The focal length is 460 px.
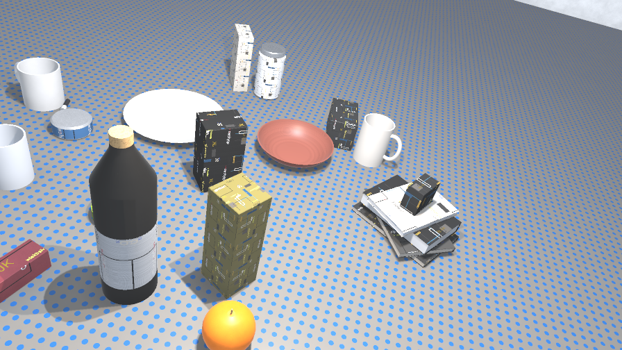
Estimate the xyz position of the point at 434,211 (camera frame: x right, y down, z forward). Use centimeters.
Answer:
(26.7, 7.8, 99.4)

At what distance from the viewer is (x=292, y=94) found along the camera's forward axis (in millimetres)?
1406

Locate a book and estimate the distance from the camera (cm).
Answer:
(404,218), 95.6 cm

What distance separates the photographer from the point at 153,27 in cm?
157.1

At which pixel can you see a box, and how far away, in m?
(342,123), 1.178 m

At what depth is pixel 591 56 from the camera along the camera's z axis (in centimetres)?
232.8

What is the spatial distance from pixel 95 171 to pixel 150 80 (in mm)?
753

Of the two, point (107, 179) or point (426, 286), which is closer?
point (107, 179)

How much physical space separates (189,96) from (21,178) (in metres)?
0.478

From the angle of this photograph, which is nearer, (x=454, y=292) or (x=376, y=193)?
(x=454, y=292)

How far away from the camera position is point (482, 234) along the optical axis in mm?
1072

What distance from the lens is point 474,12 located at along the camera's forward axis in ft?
8.269

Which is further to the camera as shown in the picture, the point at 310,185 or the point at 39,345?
the point at 310,185

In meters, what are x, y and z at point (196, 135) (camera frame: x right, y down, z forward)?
(-0.239, -0.082, 0.961)

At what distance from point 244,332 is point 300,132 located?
25.08 inches

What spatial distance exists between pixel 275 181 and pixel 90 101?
20.71 inches

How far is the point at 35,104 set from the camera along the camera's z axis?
1.082 meters

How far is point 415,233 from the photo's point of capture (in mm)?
944

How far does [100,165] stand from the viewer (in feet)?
1.999
